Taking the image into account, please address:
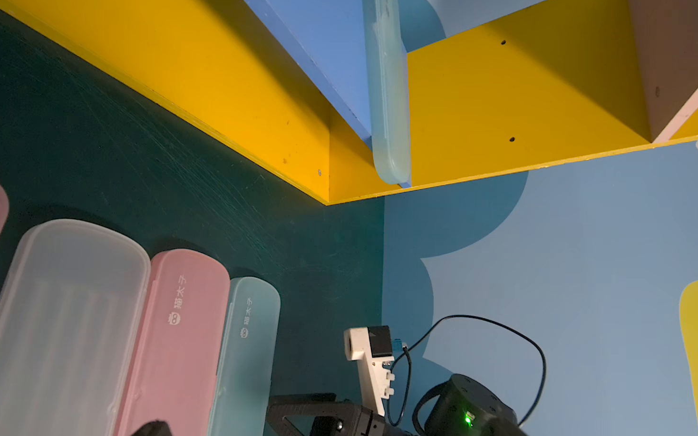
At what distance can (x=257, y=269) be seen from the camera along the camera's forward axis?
1.179 feet

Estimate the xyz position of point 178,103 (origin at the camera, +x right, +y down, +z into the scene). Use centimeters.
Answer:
(-15.1, -9.2, 28.0)

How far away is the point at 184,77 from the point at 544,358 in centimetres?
71.5

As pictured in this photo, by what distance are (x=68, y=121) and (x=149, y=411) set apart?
0.650 ft

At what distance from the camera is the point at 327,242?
20.28 inches

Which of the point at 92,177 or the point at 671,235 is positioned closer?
the point at 92,177

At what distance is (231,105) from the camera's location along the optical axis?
13.33 inches

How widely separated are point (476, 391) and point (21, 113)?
1.356 feet

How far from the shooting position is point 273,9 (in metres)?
0.20

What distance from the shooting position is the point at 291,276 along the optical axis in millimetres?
417

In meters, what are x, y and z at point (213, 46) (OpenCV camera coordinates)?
(-0.137, -0.158, 0.325)

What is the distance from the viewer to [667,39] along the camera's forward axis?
31.8 cm

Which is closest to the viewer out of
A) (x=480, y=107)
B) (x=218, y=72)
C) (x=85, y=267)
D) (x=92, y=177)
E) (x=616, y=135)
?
(x=85, y=267)

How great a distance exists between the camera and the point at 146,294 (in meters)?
0.23

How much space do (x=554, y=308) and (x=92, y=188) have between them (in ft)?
2.42

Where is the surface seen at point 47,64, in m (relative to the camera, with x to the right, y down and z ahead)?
(-0.197, -0.093, 0.205)

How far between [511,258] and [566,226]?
117mm

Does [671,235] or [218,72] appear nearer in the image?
[218,72]

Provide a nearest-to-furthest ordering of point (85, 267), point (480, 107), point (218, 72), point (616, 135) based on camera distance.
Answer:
point (85, 267), point (218, 72), point (616, 135), point (480, 107)

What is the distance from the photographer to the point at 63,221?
18.8 centimetres

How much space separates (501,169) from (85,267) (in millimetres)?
429

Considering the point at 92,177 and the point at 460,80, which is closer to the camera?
the point at 92,177

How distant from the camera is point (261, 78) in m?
0.39
